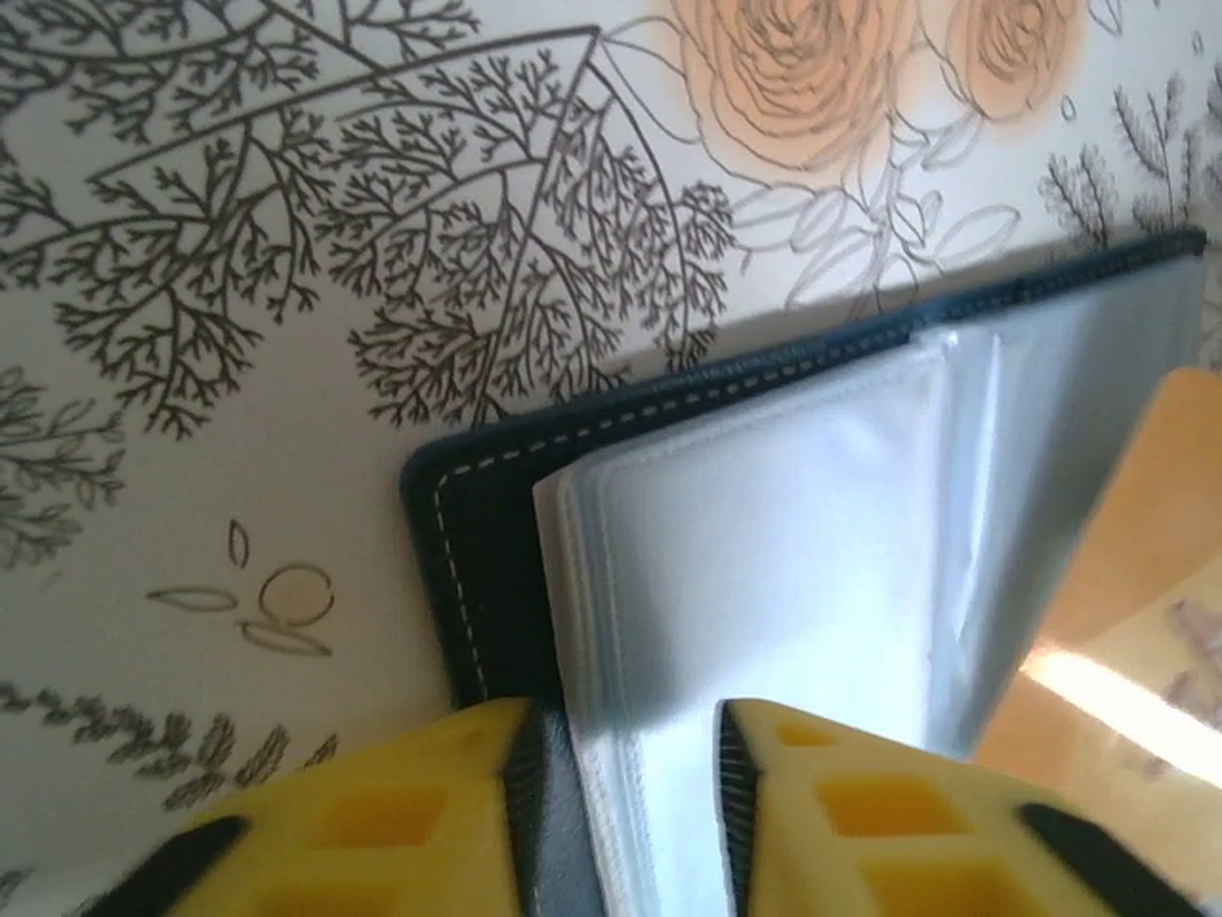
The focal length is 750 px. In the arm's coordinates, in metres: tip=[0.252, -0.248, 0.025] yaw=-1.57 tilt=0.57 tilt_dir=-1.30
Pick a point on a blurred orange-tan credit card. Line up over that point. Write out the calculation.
Blurred orange-tan credit card: pixel (1127, 612)
Spot straight below the gripper: (622, 722)
Gap right in the picture ≈ 0.085 m
Gap up in the picture ≈ -0.001 m
Picture right, in the arm's axes = (cos(yaw), sin(yaw)) = (cos(-1.57), sin(-1.57)) = (0.001, -1.000)
Picture up, in the arm's axes = (-sin(yaw), cos(yaw)) = (1.000, 0.001)
Move = gap right × picture right + gap up × picture up = 0.085 × (0.001, -1.000) + (-0.001) × (1.000, 0.001) = (-0.001, -0.085) m
New position = tip + move = (0.252, -0.248) + (-0.001, -0.085) = (0.251, -0.333) m
Length of the move = √((-0.001)² + (-0.085)²) = 0.085 m
Lined up before the move (within 0.02 m)? 0.085 ≥ 0.02, so no
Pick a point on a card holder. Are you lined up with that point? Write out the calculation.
Card holder: pixel (487, 554)
Spot straight below the gripper: (622, 722)
Gap right in the picture ≈ -0.014 m
Gap up in the picture ≈ 0.025 m
Picture right, in the arm's axes = (cos(yaw), sin(yaw)) = (cos(-1.57), sin(-1.57)) = (0.001, -1.000)
Picture up, in the arm's axes = (-sin(yaw), cos(yaw)) = (1.000, 0.001)
Move = gap right × picture right + gap up × picture up = -0.014 × (0.001, -1.000) + 0.025 × (1.000, 0.001) = (0.025, 0.014) m
New position = tip + move = (0.252, -0.248) + (0.025, 0.014) = (0.277, -0.234) m
Length of the move = √(0.025² + 0.014²) = 0.029 m
Lined up (within 0.02 m)? 0.029 ≥ 0.02, so no
